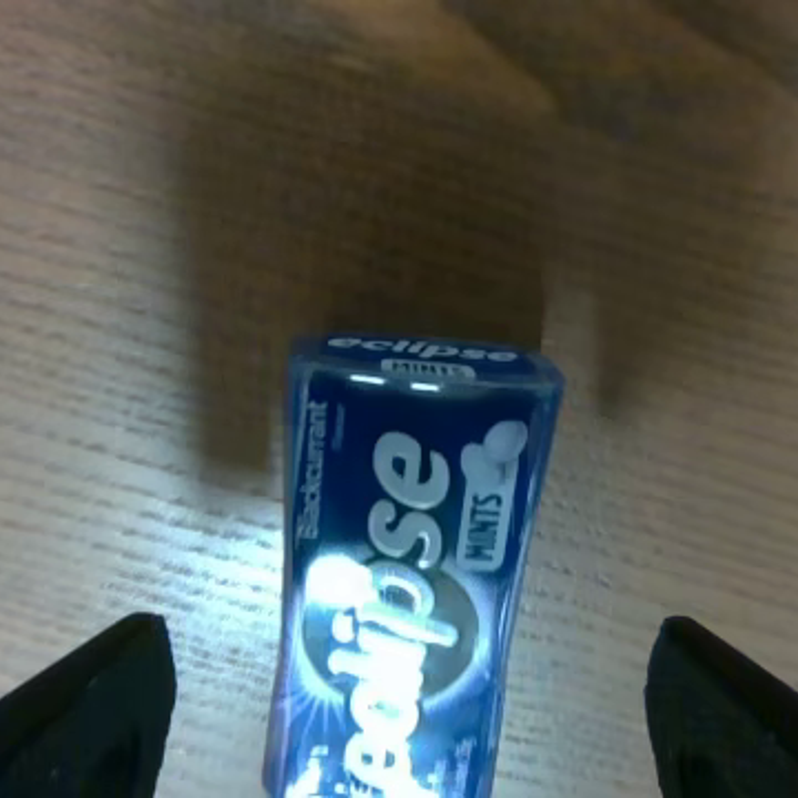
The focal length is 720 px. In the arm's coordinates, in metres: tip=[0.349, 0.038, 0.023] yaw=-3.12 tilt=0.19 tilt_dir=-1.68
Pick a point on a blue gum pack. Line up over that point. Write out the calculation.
Blue gum pack: pixel (422, 420)
Where the gripper would land: (395, 605)
Offset right in the picture ≈ 0.003 m
Offset up in the picture ≈ 0.029 m
Picture right, in the arm's axes = (cos(yaw), sin(yaw)) = (cos(-3.12), sin(-3.12)) = (-1.000, -0.022)
Picture up, in the arm's axes = (-sin(yaw), cos(yaw)) = (0.022, -1.000)
Move = offset right * picture right + offset up * picture up = 0.003 * (-1.000, -0.022) + 0.029 * (0.022, -1.000) = (-0.002, -0.029) m
New position = tip + move = (0.349, 0.038) + (-0.002, -0.029) = (0.347, 0.009) m
Length of the move = sqrt((-0.002)^2 + (-0.029)^2) = 0.029 m
Lined up already (within 0.02 m)? 0.029 >= 0.02, so no
